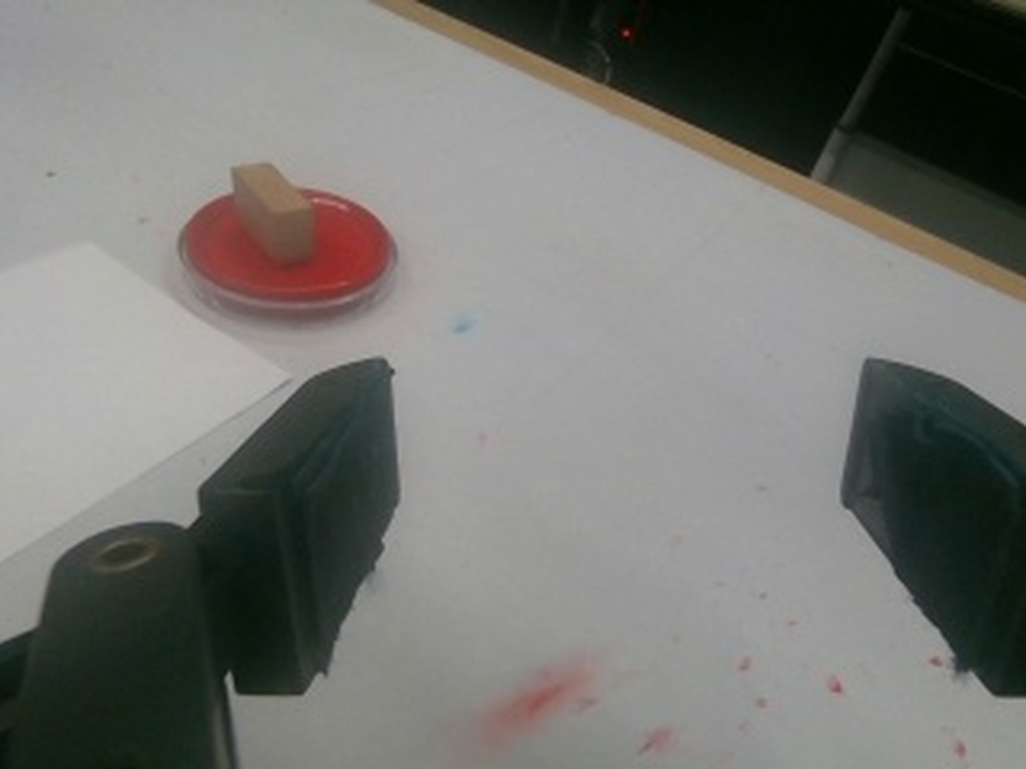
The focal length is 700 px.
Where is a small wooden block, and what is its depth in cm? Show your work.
Position in the image: (270, 203)
Opposite edges: (235, 168), (309, 252)
Apparent size = sqrt((309 - 235)^2 + (252 - 168)^2) = 112 px
True size ≈ 4.1 cm
Depth = focal length * true size / apparent size = 700 * 4.1 / 112 = 25.6 cm
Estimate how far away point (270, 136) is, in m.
0.359
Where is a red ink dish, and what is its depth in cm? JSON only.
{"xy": [238, 280], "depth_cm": 24.9}
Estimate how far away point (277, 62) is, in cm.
42.6
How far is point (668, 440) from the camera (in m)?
0.260
